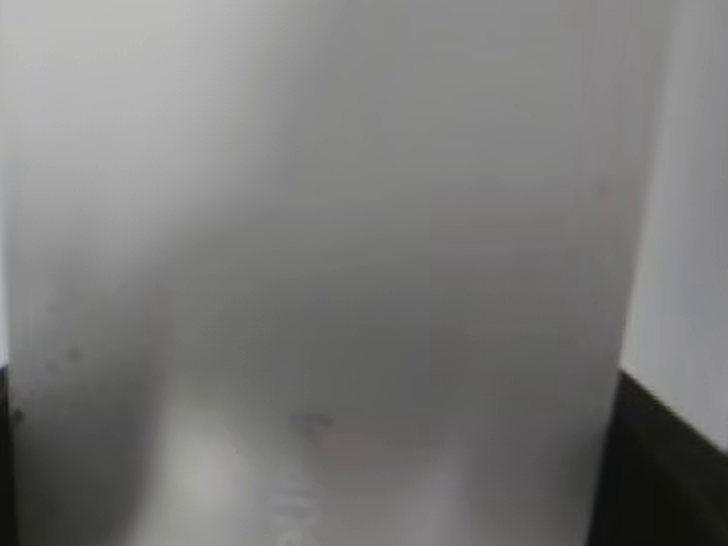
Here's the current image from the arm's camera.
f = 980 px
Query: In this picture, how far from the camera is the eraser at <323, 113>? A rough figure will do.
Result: About 10 centimeters.
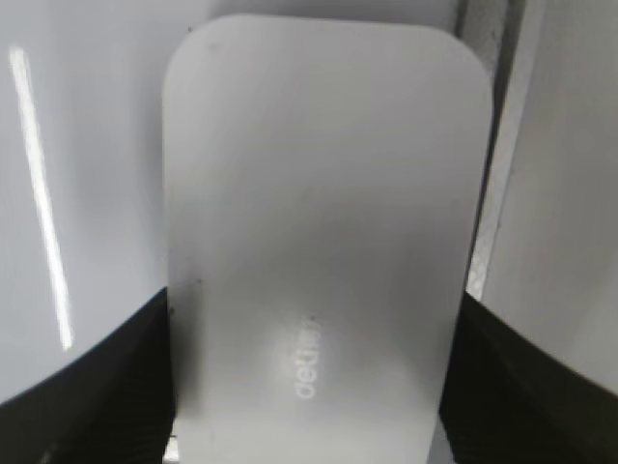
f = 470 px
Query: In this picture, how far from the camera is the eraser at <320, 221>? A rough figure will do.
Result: About 9 centimeters.
